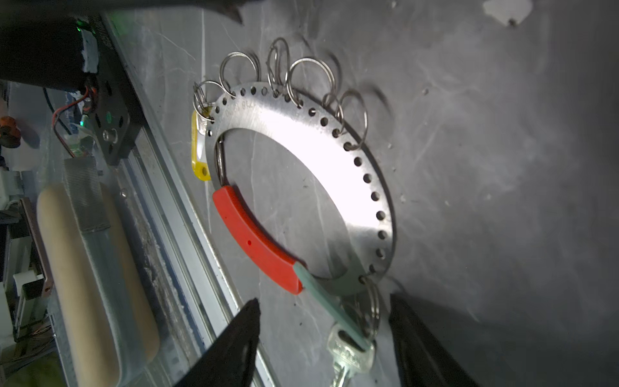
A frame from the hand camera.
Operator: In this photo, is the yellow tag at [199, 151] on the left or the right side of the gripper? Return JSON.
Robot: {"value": "left"}
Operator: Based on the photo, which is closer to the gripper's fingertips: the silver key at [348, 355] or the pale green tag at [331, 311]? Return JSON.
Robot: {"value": "pale green tag"}
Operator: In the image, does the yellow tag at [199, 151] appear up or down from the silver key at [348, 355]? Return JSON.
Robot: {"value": "up"}
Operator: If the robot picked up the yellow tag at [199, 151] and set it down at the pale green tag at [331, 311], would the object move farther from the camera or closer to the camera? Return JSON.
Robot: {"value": "closer"}
